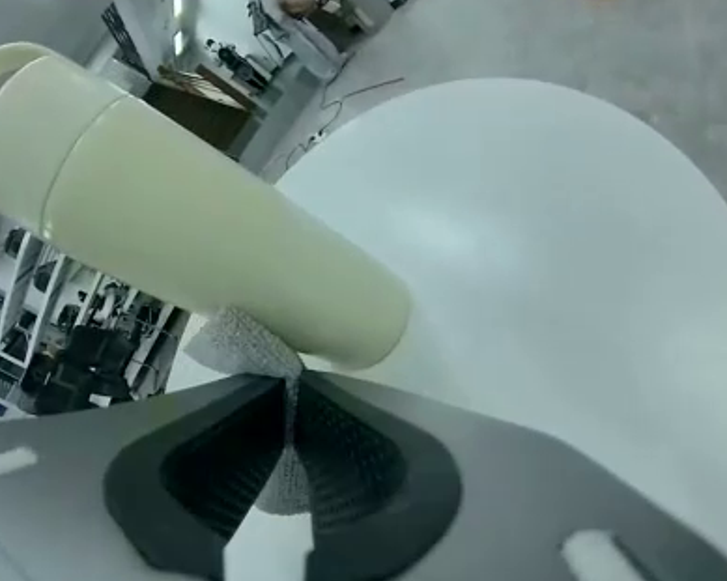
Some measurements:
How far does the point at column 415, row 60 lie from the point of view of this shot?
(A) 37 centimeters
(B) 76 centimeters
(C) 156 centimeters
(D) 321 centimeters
C
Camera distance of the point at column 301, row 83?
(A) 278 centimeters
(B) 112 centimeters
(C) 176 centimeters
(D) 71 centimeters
A
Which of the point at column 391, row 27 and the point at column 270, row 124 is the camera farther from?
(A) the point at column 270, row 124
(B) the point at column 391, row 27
A
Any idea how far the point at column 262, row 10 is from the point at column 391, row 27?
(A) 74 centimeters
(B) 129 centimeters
B
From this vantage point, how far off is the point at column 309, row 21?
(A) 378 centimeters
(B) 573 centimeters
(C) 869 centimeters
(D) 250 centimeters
D
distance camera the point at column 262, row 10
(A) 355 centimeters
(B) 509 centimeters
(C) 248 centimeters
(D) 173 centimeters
D
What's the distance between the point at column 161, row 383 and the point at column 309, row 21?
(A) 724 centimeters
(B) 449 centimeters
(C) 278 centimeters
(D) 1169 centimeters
B
